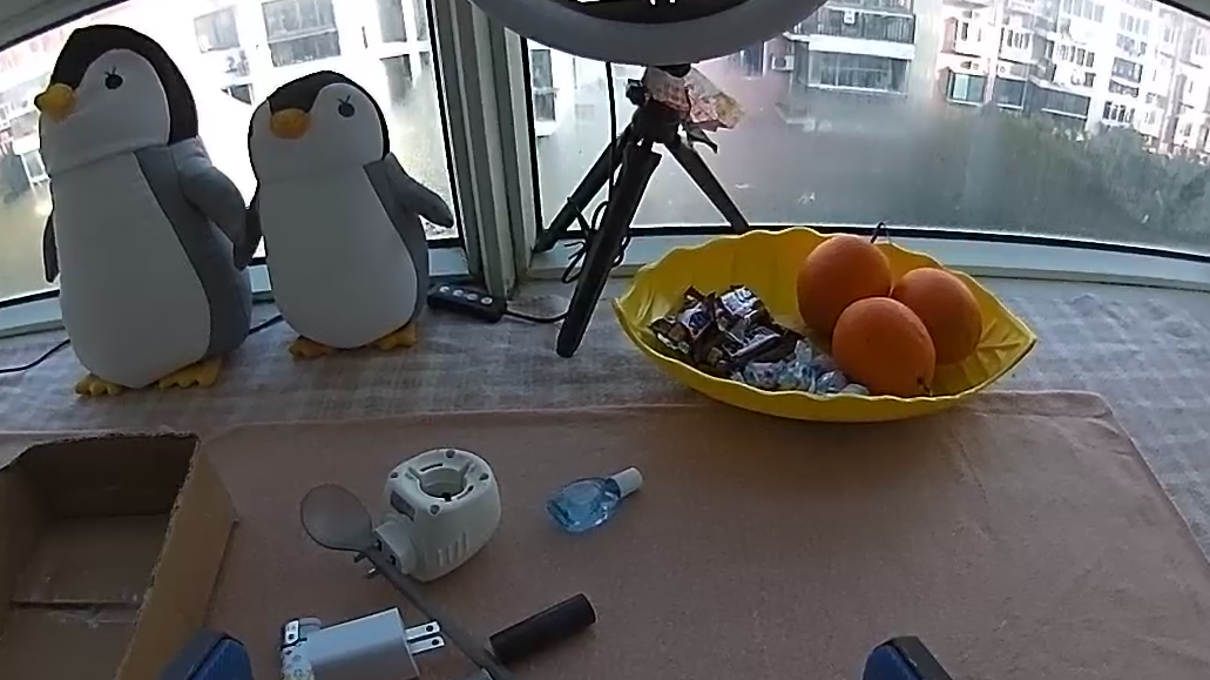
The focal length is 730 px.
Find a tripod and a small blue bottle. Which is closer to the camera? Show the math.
Tripod: at (624, 166), depth ~ 47.4 cm
Small blue bottle: at (580, 505), depth ~ 39.8 cm
Comparison: 39.8 < 47.4
Closer to the camera: small blue bottle
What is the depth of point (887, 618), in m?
0.34
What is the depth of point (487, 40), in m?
0.47
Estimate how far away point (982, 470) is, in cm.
41.3
